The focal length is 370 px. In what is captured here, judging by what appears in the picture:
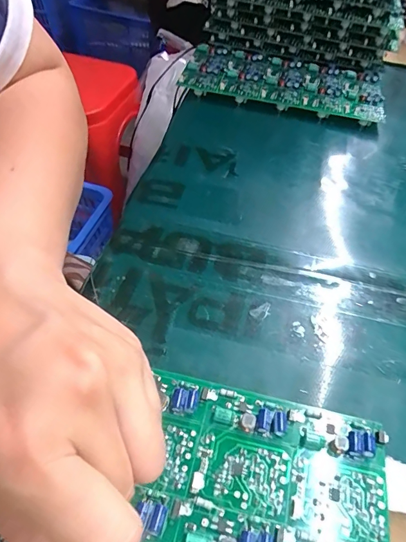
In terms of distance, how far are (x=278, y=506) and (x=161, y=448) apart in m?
0.065

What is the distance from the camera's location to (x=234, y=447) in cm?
18.1

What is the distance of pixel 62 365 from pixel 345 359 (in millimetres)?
170

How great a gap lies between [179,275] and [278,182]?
0.131 m

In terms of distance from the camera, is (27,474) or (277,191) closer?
(27,474)

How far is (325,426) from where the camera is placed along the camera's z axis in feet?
0.615

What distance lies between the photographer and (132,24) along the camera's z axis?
57.74 inches

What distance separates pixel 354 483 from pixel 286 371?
0.065 m

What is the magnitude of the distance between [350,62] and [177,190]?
11.89 inches

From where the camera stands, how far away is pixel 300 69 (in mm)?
428

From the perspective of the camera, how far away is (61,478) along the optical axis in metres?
0.107

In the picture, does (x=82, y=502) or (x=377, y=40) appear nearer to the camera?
(x=82, y=502)

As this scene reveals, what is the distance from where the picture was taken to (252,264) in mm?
266

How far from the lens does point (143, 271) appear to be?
26.3 centimetres

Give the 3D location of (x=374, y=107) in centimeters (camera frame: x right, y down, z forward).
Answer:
(18.2, -17.5, 38.3)

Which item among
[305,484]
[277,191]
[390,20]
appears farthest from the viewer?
[390,20]

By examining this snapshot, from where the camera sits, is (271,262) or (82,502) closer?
(82,502)

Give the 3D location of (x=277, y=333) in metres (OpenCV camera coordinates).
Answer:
(0.047, 0.039, 0.234)

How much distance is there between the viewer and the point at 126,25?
1.487 meters

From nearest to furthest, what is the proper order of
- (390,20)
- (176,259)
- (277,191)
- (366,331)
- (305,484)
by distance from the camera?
(305,484)
(366,331)
(176,259)
(277,191)
(390,20)

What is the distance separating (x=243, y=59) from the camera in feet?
1.427

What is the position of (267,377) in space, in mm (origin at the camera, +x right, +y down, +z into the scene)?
(38, 62, 219)

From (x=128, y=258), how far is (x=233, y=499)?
16.4cm
